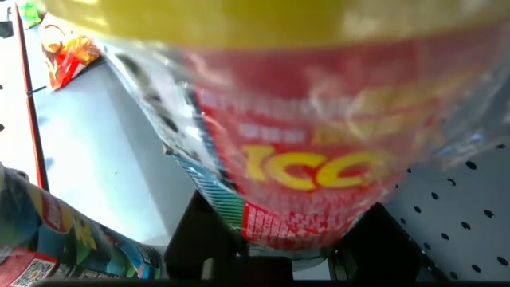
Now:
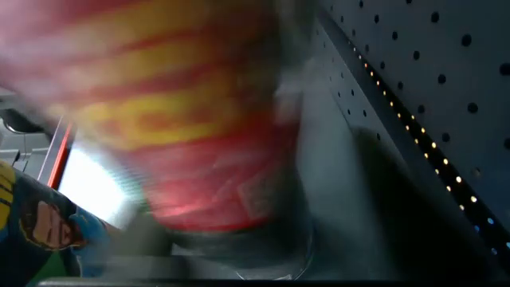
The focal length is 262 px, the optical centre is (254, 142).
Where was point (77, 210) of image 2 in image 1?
[105, 227]
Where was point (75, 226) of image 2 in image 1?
[110, 234]
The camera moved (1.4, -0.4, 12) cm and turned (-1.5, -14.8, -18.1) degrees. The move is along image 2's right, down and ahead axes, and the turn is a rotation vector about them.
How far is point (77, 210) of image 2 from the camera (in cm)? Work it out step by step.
Match in image 1: (105, 227)
Lens distortion: small
With the camera's turn undone = (105, 227) rotated by (1.5, 14.8, 18.1) degrees = (169, 176)
Shift in x = 169 - 77 = 92 px
Pixels from centre = 169 - 254 = -85 px
Depth = (focal length × move right - pixels from centre × move ahead) / shift = (262 × 1.4 - (-85) × 12) / 92 = (366.8 - (-1020)) / 92 = 1386.8 / 92 = 15.1 cm
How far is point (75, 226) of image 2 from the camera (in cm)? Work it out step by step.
Match in image 1: (110, 234)
Lens distortion: small
With the camera's turn undone = (110, 234) rotated by (1.5, 14.8, 18.1) degrees = (171, 183)
Shift in x = 171 - 75 = 96 px
Pixels from centre = 171 - 254 = -83 px
Depth = (focal length × move right - pixels from centre × move ahead) / shift = (262 × 1.4 - (-83) × 12) / 96 = (366.8 - (-996)) / 96 = 1362.8 / 96 = 14.2 cm
